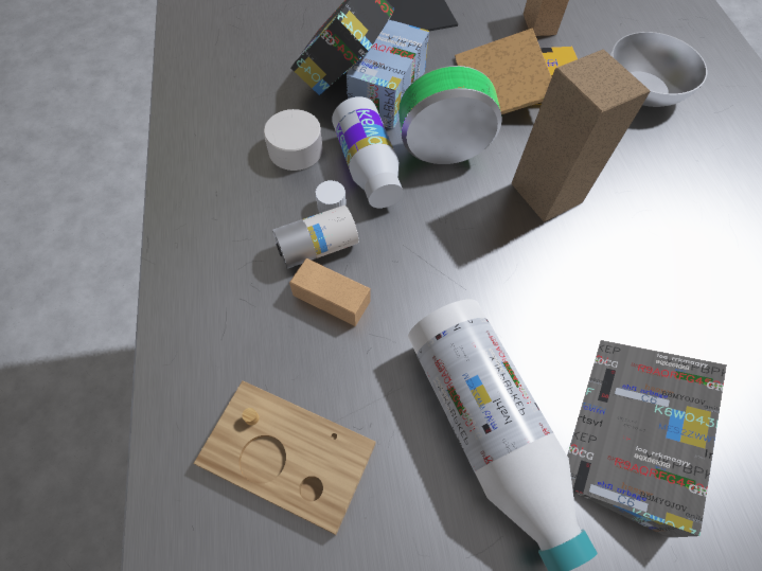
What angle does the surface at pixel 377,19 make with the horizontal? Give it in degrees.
39
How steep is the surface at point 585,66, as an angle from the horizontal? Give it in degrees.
0
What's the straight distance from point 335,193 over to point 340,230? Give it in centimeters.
4.5
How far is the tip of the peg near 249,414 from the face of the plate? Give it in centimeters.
1.0
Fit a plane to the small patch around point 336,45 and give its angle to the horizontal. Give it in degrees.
90
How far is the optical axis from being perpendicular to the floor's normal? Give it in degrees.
62
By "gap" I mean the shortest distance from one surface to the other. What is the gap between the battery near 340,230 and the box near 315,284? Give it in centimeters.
0.3
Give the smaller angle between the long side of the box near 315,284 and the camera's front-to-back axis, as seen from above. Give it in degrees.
65
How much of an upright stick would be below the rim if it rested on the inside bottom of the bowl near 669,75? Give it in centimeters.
3.1
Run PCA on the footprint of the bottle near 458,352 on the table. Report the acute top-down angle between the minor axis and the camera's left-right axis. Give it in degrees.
26
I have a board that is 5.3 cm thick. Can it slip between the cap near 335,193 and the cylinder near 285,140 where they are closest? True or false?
False
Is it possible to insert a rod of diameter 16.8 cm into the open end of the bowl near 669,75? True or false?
False
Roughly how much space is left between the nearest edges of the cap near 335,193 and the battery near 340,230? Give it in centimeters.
0.5
